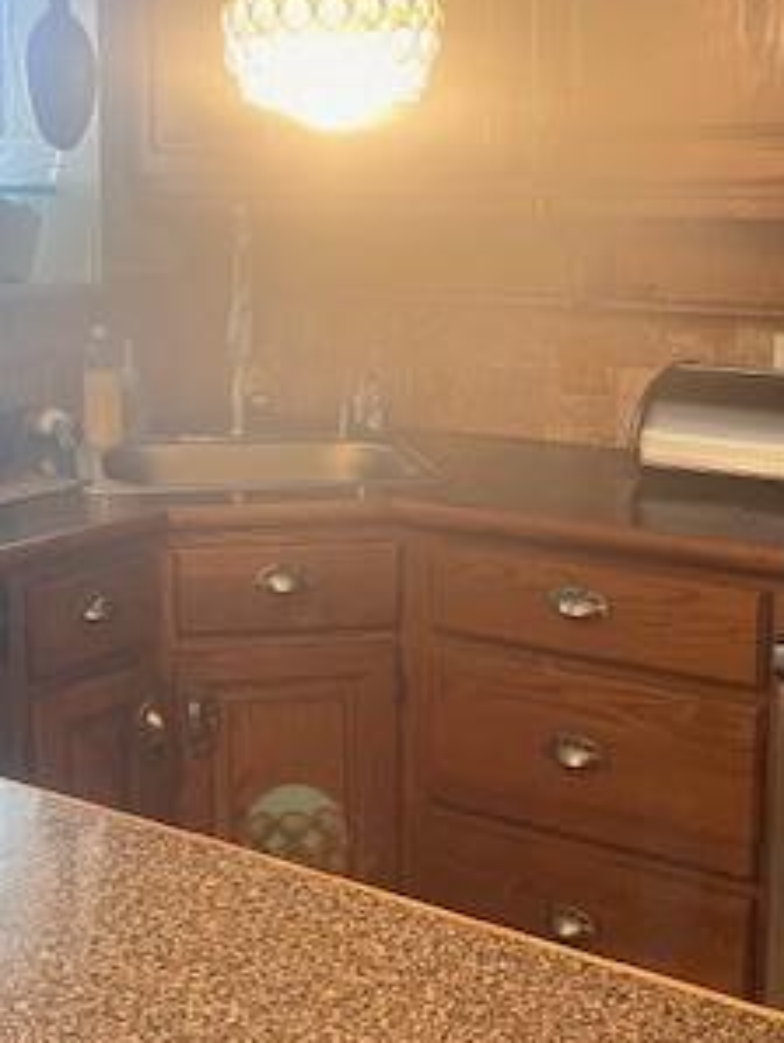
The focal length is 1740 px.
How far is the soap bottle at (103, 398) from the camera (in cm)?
317.2
